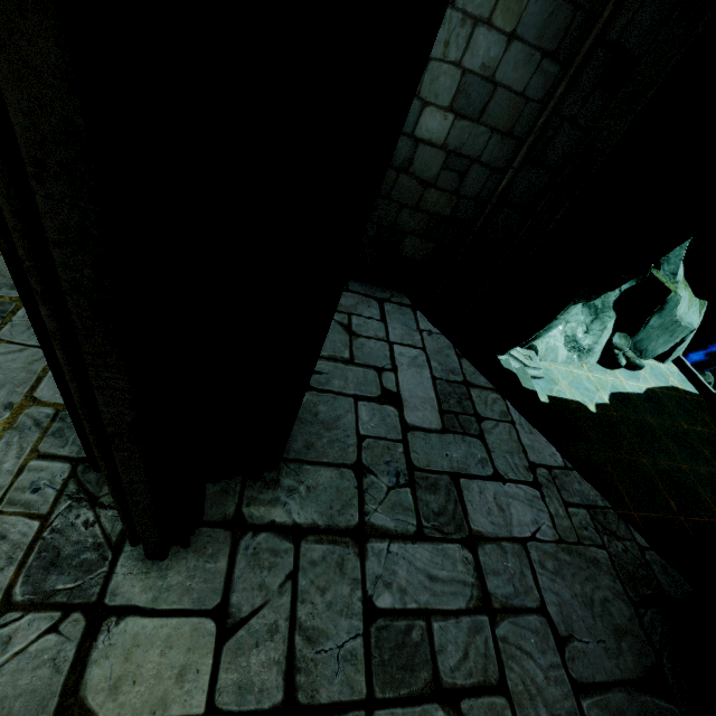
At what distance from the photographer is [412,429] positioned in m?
3.50

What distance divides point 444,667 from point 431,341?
3172 millimetres

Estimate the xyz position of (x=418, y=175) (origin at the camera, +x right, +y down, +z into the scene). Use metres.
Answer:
(0.67, -2.02, 3.95)

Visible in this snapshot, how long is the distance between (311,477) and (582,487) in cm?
286

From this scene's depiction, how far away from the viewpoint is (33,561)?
1992 millimetres

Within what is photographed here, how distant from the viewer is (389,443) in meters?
3.30

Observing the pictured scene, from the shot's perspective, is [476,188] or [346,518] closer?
[346,518]

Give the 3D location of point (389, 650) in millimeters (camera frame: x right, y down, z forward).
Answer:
(200, 1837, 2248)

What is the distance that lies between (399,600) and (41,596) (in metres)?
2.08

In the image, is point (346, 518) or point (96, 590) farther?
point (346, 518)

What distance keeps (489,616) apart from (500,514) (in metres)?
0.84

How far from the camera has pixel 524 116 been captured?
3592mm

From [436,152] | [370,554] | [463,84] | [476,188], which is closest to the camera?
[370,554]

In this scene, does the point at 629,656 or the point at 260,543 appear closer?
the point at 260,543

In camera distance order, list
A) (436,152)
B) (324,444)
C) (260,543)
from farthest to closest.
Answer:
(436,152), (324,444), (260,543)

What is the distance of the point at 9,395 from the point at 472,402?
160 inches

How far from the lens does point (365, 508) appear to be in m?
2.81

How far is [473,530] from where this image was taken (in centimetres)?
298

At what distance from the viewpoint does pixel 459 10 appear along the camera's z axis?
118 inches

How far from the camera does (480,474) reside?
3.39 metres

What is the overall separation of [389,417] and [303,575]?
1.57 m

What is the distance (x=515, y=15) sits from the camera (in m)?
3.04

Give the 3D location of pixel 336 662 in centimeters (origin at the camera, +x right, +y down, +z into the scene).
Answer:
(-13, 180, 212)
